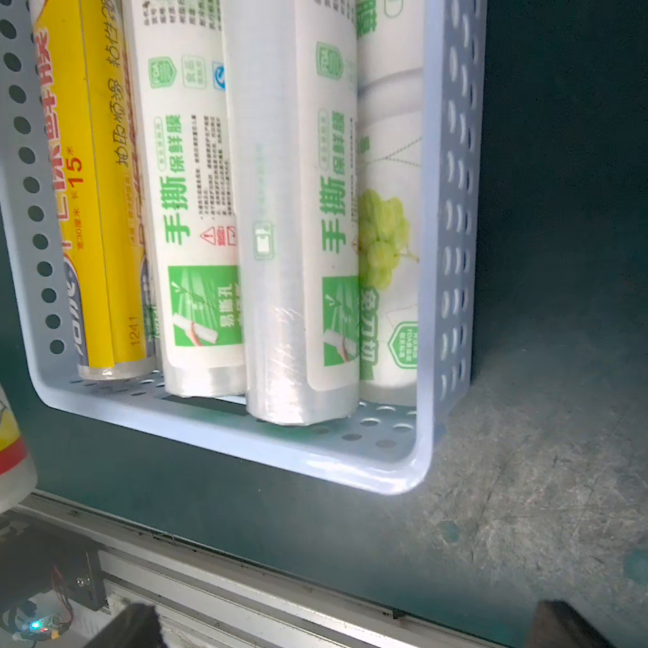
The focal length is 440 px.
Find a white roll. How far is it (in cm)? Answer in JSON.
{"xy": [290, 40], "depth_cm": 14.1}
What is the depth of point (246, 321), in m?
0.171
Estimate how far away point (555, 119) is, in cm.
18.0
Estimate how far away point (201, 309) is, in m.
0.181
